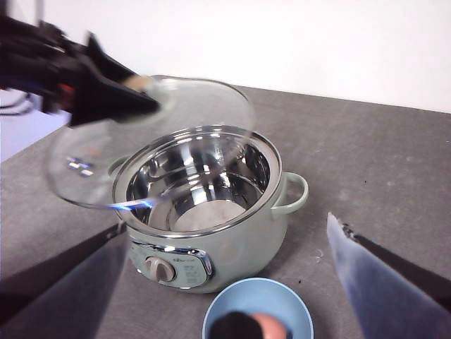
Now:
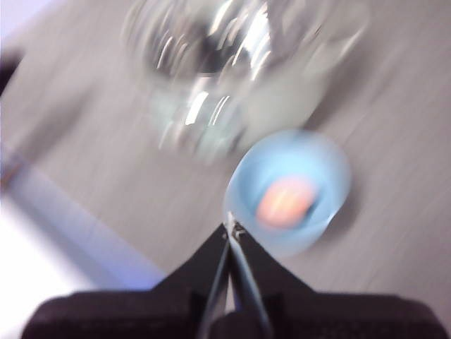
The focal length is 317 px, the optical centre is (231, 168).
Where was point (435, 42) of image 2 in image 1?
[380, 180]
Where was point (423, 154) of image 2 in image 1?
hidden
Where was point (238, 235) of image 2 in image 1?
on the gripper
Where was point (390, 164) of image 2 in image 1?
hidden
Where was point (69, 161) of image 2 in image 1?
hidden
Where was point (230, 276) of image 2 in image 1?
on the gripper
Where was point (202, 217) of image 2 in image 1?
out of view
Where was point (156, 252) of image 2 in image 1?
out of view
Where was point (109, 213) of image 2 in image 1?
out of view
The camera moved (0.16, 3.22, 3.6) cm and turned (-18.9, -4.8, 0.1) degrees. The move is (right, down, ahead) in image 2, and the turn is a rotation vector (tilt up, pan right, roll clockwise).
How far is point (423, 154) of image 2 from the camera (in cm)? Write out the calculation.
In image 1: hidden, so can't triangulate
Depth by eye: about 39.2 cm
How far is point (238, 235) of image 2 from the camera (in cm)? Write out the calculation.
In image 1: it moves with the camera, so can't triangulate
Depth by eye: about 11.4 cm
